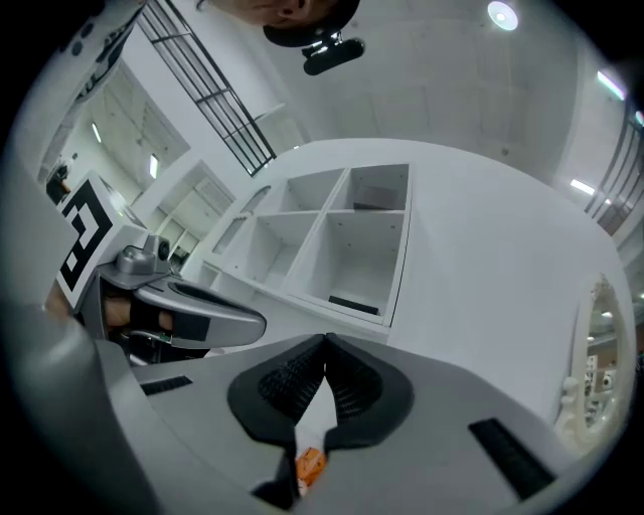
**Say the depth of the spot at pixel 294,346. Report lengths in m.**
Estimated at 0.088 m.

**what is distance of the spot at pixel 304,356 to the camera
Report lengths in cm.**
Looks like 8.1 cm.

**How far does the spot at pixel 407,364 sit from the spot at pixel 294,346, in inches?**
Estimated: 2.6 in.

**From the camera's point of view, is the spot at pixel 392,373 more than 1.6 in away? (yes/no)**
Yes.

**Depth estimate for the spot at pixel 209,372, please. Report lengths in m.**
Estimated at 0.046 m.

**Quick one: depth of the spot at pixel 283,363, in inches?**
Looks like 2.6 in.

